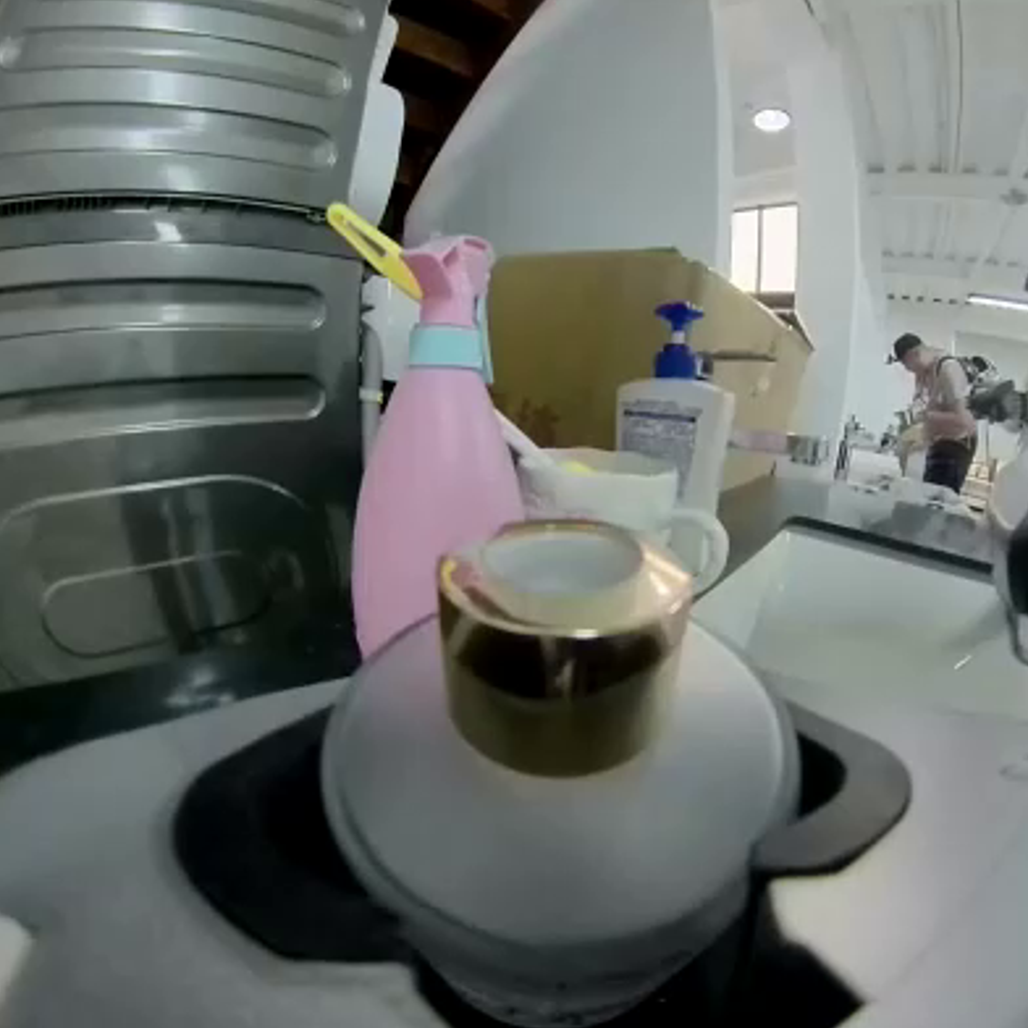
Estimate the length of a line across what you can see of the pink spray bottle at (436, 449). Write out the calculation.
Real size ≈ 5.7 cm
Opposite edges: (372, 443), (511, 456)
Size in the image = √((511 − 372)² + (456 − 443)²) = 140 px
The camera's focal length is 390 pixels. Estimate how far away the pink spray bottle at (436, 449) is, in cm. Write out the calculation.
Depth = focal length × real size ÷ size in the image = 390 × 5.7 ÷ 140 = 15.9 cm
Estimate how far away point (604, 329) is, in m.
0.42
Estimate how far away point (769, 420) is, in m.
0.62
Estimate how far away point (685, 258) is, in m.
0.36
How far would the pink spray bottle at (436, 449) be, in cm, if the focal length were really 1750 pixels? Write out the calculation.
Depth = focal length × real size ÷ size in the image = 1750 × 5.7 ÷ 140 = 71.2 cm
